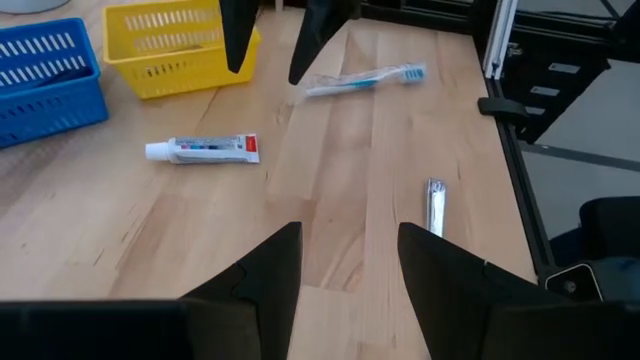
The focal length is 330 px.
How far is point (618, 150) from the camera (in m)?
1.599
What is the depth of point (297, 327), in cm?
23.2
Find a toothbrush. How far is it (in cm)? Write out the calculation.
Pixel: (410, 73)
Edge pixels: (311, 87), (425, 71)
Apparent span = √((425 − 311)² + (87 − 71)²) = 115 px
Actual span ≈ 14.9 cm
Depth = focal length × actual span / apparent span = 330 × 14.9 / 115 = 42.8 cm
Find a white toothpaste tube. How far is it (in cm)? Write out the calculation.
Pixel: (227, 149)
Edge pixels: (146, 150), (257, 148)
Apparent span = √((257 − 146)² + (150 − 148)²) = 111 px
Actual span ≈ 10.0 cm
Depth = focal length × actual span / apparent span = 330 × 10.0 / 111 = 29.7 cm
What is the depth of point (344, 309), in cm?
24.2
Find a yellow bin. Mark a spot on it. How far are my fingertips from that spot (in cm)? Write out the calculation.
Where the fingertips would meet: at (352, 239), depth ≈ 11.0 cm
Yellow bin: at (163, 35), depth ≈ 39.6 cm
Ahead = object depth − fingertip depth = 39.6 − 11.0 = 28.6 cm
Right of the fingertips ≈ -20.7 cm
Down from the fingertips ≈ -20.1 cm
Distance = √(ahead² + right² + down²) = √(28.6² + (-20.7)² + (-20.1)²) = 40.6 cm
